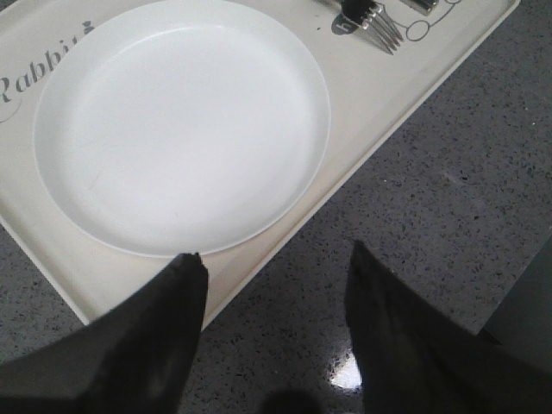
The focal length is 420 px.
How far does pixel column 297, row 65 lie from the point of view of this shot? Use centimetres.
The depth is 28.6 cm.
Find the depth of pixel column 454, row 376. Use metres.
Depth: 0.067 m.
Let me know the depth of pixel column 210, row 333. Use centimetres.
Looks like 23.6 cm.
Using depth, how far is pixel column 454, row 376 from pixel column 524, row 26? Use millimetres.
325 mm
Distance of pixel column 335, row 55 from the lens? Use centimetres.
30.3 cm, roughly.
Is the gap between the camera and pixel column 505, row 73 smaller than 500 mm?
Yes.
